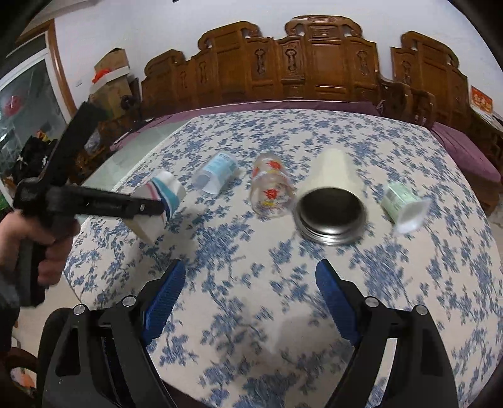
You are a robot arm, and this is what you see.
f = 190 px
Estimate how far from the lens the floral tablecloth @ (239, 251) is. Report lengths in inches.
Its depth is about 10.2 inches.
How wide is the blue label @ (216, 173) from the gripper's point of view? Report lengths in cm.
Around 4.6 centimetres across.
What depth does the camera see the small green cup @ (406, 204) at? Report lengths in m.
That's 0.192 metres.
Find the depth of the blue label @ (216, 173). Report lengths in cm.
Estimated at 32.6 centimetres.
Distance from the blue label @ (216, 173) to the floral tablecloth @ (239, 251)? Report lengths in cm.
It's about 14.4 centimetres.
